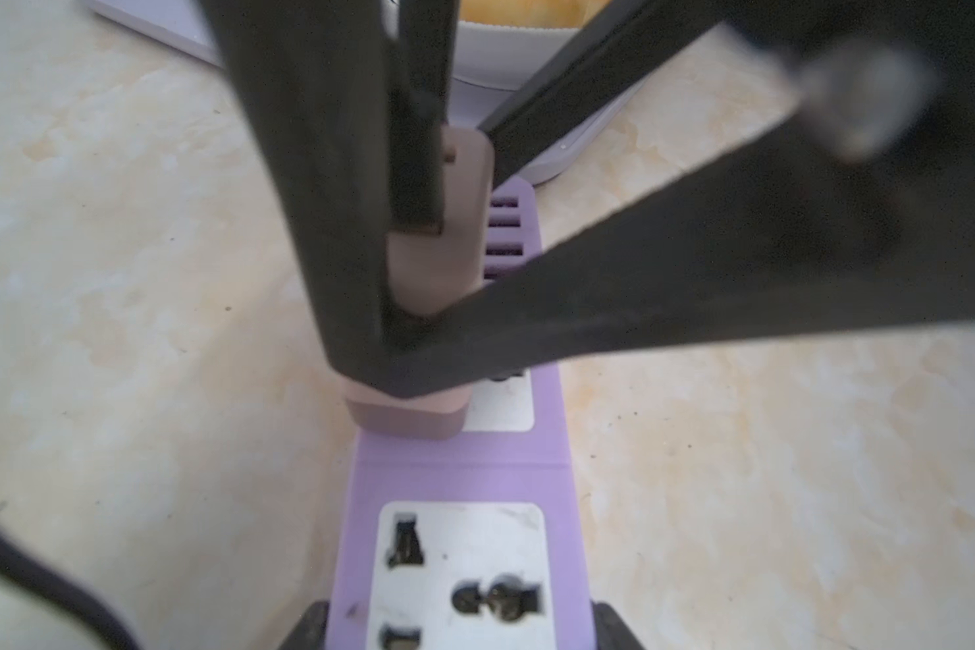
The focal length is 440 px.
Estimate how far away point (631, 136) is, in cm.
22.2
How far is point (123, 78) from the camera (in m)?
0.235
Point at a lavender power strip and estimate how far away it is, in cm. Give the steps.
Location: (490, 464)
Edges: (340, 549), (582, 549)
Size in the image = 582 − 340 = 242 px
Real size ≈ 4.5 cm
Depth = focal length × real size / size in the image = 440 × 4.5 / 242 = 8.2 cm
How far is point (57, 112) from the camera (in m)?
0.214
